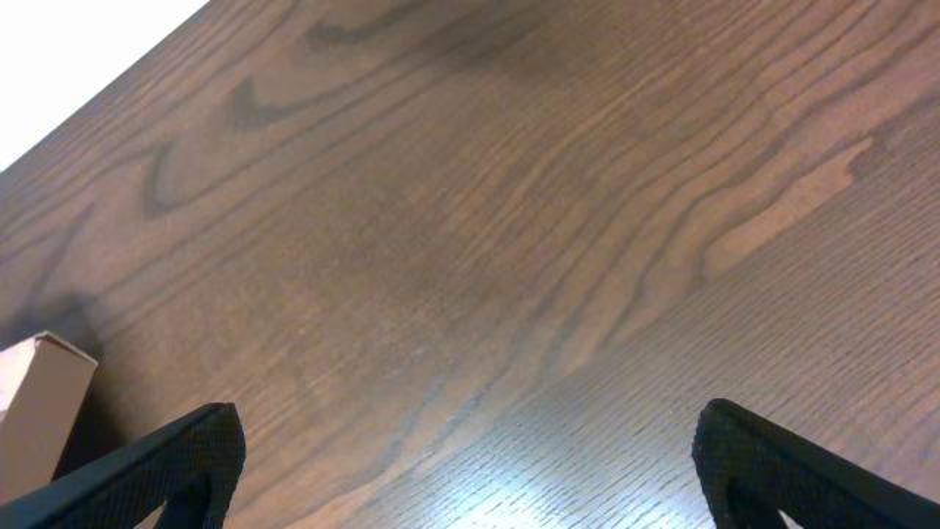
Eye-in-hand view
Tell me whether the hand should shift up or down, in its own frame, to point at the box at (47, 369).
down
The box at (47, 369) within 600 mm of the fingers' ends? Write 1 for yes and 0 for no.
1
